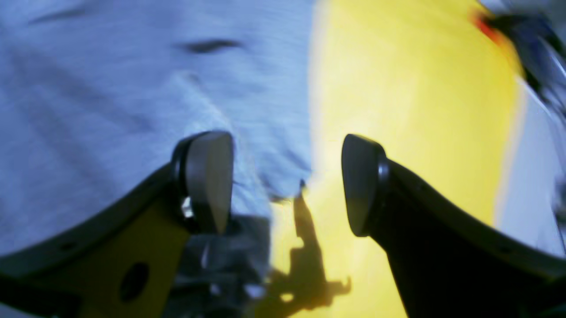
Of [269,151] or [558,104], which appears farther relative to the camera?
[558,104]

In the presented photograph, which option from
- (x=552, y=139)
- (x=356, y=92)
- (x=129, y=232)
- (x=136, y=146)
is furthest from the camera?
(x=552, y=139)

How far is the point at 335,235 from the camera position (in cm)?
24.5

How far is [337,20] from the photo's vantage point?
295mm

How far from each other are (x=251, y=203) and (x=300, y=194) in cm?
5.0

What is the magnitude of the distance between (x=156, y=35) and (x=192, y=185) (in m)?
0.196

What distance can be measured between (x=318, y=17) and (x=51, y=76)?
261 millimetres

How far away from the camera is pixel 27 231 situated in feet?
0.526

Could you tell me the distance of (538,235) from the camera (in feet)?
1.155

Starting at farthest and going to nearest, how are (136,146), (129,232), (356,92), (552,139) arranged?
(552,139)
(356,92)
(136,146)
(129,232)

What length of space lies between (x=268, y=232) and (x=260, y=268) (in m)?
0.030

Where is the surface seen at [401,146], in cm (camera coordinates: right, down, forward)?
(14.3, -1.6, 29.4)

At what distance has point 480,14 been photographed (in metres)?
0.398

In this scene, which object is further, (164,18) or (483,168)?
(483,168)

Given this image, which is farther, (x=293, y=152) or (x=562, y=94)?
(x=562, y=94)

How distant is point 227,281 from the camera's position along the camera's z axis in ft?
0.657

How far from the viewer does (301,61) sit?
26.5 centimetres

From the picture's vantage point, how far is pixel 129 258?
62mm

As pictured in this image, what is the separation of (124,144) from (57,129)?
4.4 centimetres

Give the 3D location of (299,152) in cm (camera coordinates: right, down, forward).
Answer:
(1.6, -0.7, 24.6)

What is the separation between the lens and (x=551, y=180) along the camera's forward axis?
386mm

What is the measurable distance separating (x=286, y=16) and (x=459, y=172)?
29.4 centimetres

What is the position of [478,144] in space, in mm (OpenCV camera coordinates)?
(276, -22, 340)
